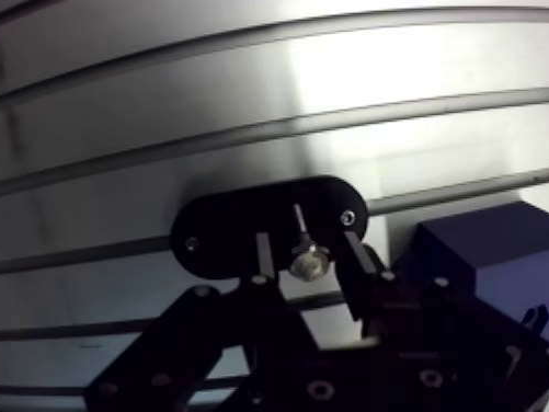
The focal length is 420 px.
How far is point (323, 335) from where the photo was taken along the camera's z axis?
9.59 inches

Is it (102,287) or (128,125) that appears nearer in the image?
(128,125)

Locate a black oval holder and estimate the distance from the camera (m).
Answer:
(230, 225), 0.211 m

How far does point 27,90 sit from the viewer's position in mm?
203

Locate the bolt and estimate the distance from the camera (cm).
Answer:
[309, 263], 17.5 cm

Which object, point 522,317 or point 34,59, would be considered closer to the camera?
point 522,317

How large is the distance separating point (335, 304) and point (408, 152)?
0.313 feet

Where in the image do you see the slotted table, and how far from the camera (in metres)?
(99, 132), 0.207 metres

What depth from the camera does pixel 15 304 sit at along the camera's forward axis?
231mm

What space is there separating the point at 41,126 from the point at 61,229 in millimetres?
61

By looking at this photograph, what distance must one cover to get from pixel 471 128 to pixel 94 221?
0.22 metres

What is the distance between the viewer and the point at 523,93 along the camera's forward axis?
0.715ft

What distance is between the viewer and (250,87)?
0.675ft

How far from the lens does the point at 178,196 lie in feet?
0.72

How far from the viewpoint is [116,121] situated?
8.12 inches

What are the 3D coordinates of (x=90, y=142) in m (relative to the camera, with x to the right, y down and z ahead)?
(-0.098, -0.034, 0.208)

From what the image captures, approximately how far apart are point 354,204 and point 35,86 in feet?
0.61

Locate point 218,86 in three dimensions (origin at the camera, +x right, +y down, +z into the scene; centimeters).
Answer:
(-2.7, -6.0, 20.5)

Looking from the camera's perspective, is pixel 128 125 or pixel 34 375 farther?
pixel 34 375

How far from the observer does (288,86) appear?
0.21 metres

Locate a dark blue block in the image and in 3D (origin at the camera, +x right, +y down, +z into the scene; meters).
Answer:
(499, 269), at (0.098, 0.027, 0.162)
